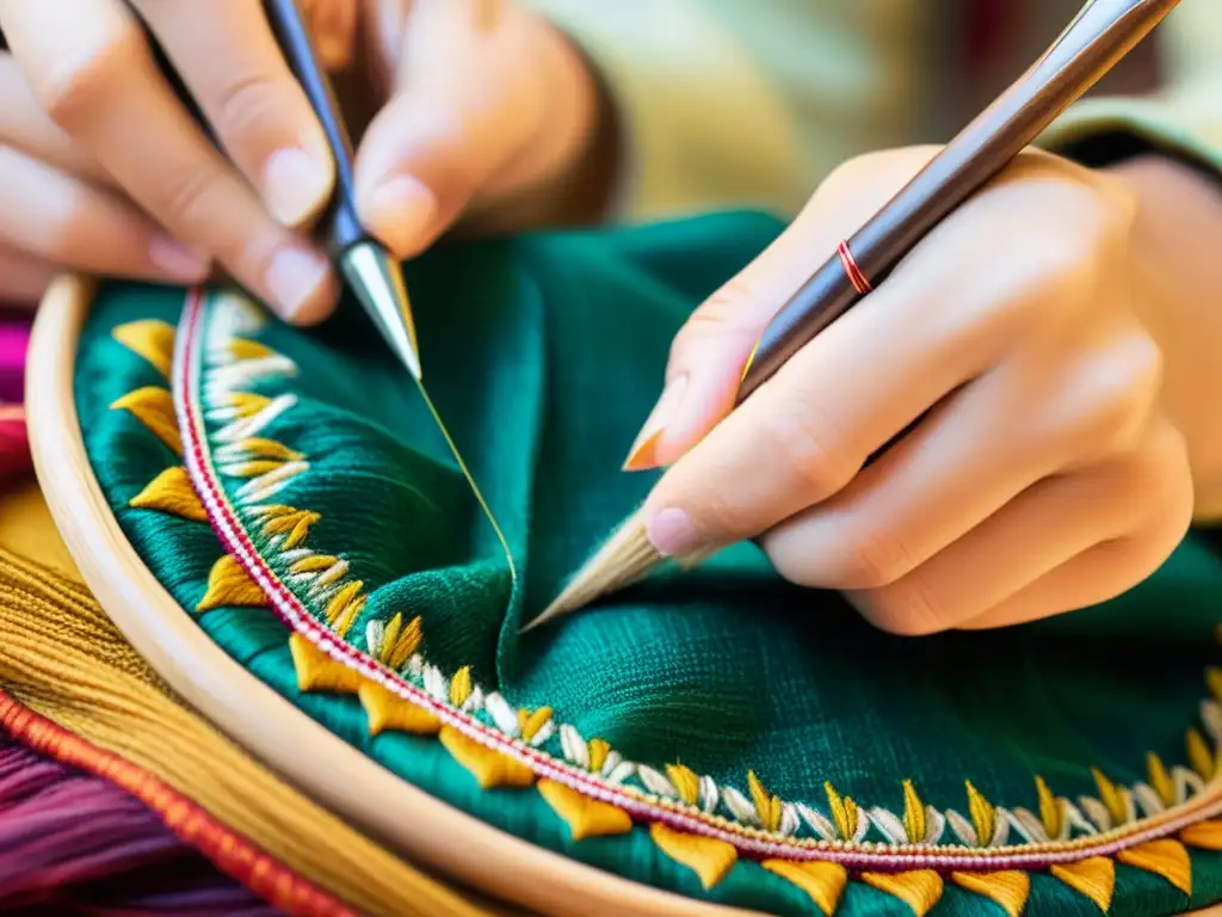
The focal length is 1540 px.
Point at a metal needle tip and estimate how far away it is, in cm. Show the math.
Position in the image: (384, 299)
Endpoints: (358, 242), (420, 375)
Size in pixels = √((420 − 358)² + (375 − 242)²) = 147 px
Real size ≈ 2.2 cm
Depth = focal length × real size / size in pixels = 1540 × 2.2 / 147 = 23.0 cm
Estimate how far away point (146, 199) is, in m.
0.238
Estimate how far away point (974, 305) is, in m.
0.193
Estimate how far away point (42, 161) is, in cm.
24.3
